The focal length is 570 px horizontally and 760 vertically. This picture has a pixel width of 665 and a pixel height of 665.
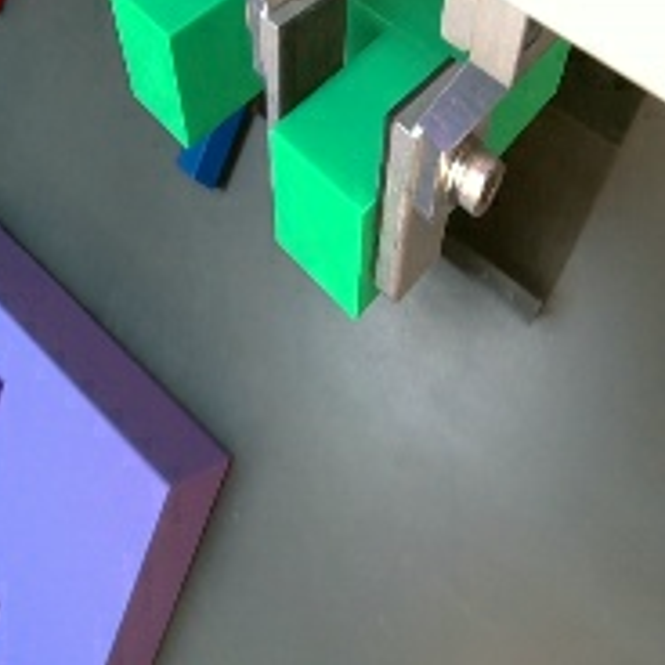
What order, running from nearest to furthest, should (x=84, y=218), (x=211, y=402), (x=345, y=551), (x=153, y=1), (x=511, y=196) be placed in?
(x=153, y=1), (x=511, y=196), (x=345, y=551), (x=211, y=402), (x=84, y=218)

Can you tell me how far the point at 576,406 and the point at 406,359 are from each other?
7.0 cm

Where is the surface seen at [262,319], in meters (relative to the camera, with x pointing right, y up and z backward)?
(-0.034, 0.005, -0.276)

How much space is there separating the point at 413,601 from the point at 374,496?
0.038 metres

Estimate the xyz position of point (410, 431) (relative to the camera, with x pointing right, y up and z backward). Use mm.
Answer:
(34, -33, -251)

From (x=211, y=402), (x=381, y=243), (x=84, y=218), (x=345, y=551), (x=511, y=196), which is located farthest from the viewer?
(x=84, y=218)

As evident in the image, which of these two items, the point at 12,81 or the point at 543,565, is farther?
the point at 12,81

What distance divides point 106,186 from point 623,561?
28.3 centimetres

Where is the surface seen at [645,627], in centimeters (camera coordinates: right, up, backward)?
(12.0, -8.5, -22.0)

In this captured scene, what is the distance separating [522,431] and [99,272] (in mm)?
229

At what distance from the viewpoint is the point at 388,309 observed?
0.831ft

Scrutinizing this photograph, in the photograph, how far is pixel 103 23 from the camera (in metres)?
0.306

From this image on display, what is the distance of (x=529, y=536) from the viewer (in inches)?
9.23

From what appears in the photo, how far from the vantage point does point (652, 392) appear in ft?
0.713

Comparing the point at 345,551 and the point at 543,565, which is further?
the point at 345,551

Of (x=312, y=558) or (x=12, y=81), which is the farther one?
(x=12, y=81)

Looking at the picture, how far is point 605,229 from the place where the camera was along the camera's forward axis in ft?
0.727

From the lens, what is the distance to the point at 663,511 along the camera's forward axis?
0.217 m

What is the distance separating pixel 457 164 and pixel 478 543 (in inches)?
6.34

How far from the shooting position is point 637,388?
0.219m

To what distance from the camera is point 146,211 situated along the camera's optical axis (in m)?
0.299

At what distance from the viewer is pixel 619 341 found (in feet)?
0.724

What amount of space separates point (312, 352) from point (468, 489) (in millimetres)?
83
